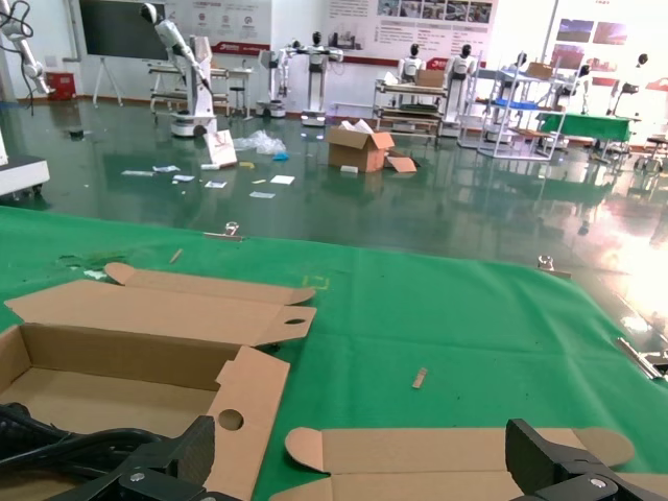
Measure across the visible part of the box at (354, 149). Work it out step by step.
Physical size: about 54.6 cm
Endpoints: (329, 147), (384, 153)
Apparent size = sqrt((384 - 329)^2 + (153 - 147)^2) = 55 px
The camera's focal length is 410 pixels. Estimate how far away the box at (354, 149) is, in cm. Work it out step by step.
Distance = focal length * physical size / apparent size = 410 * 54.6 / 55 = 407.0 cm
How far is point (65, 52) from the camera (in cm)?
525.3
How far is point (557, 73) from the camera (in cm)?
460.9
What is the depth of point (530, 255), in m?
2.611
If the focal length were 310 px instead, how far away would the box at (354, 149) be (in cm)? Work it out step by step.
Distance = focal length * physical size / apparent size = 310 * 54.6 / 55 = 307.7 cm
